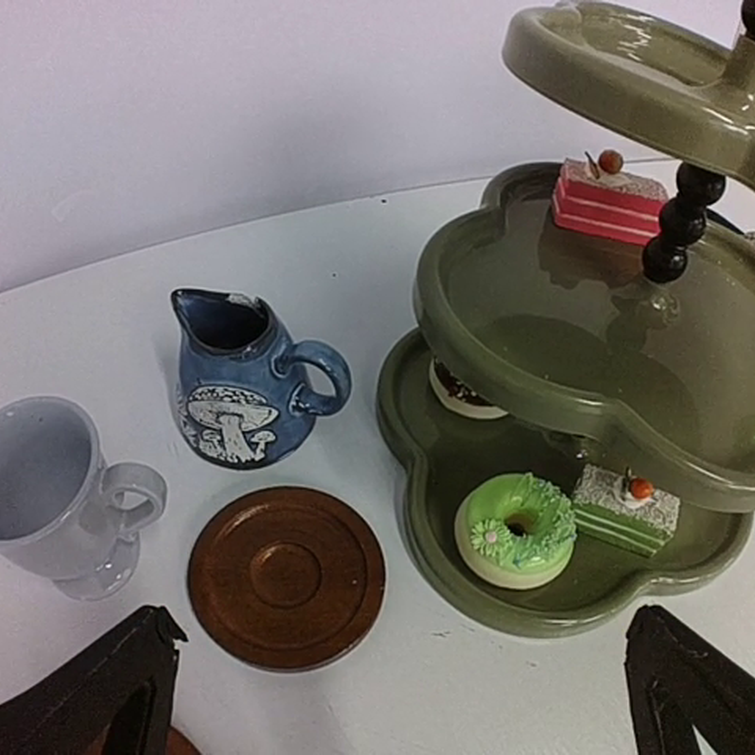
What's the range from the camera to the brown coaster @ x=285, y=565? 27.9 cm
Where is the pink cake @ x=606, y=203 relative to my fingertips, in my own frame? right by 11.3 cm, then up by 5.3 cm, then forward by 22.6 cm
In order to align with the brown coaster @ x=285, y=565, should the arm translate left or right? left
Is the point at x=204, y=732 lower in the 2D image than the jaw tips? yes
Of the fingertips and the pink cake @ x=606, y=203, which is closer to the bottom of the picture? the fingertips
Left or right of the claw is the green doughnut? right
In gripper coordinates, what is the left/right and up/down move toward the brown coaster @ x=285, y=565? left by 6.6 cm, then down by 13.1 cm
